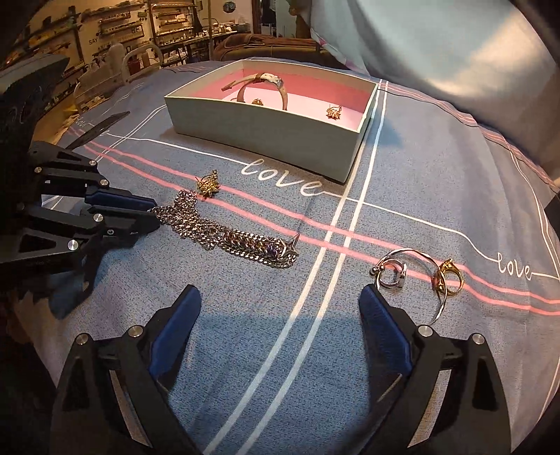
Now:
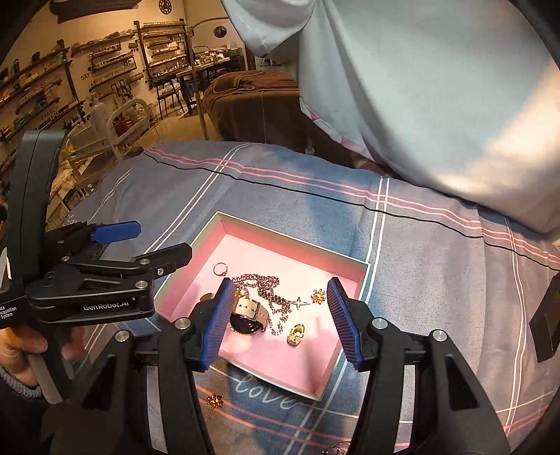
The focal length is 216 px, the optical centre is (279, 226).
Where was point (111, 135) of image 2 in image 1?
[125, 72]
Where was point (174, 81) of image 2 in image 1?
[180, 49]
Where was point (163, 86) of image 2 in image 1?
[169, 55]
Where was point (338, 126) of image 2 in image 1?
[342, 49]
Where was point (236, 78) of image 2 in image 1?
[247, 36]
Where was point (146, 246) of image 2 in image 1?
[160, 106]
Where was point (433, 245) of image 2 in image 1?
[433, 115]
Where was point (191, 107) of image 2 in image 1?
hidden
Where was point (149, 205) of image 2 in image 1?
[167, 90]
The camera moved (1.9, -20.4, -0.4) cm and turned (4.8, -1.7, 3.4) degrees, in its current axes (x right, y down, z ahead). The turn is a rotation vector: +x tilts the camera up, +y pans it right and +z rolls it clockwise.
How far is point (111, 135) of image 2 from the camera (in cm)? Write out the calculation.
In image 1: (125, 72)
Lens distortion: too large to triangulate
Depth by eye ≈ 66.3 cm
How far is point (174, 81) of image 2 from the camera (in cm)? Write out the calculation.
In image 1: (180, 49)
Lens distortion: too large to triangulate
Depth by eye ≈ 280.1 cm
